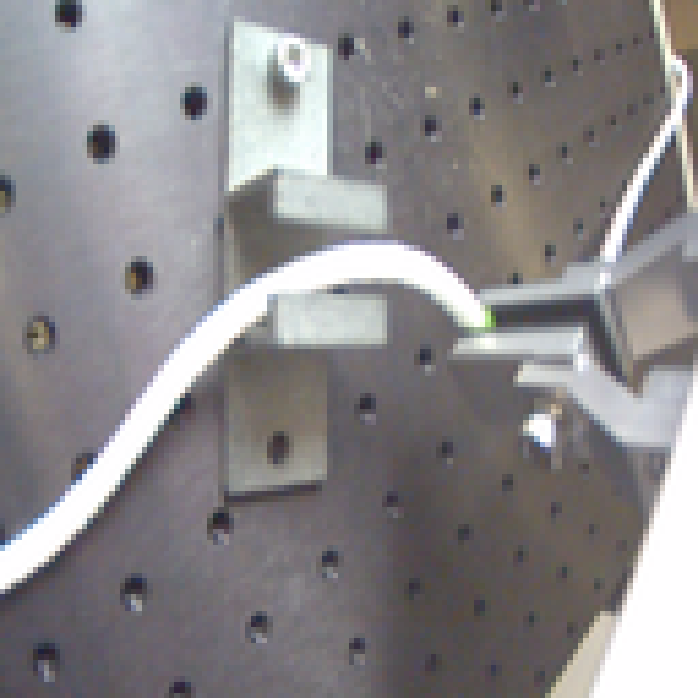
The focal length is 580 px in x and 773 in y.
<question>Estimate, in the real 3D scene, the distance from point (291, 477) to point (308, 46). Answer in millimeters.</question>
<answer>82</answer>
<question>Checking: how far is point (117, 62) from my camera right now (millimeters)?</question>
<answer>116</answer>
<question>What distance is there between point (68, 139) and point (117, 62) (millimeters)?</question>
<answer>18</answer>
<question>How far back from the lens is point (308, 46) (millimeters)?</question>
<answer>137</answer>
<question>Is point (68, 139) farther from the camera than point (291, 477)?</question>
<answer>Nope.</answer>
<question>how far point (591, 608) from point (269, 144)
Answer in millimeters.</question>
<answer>211</answer>
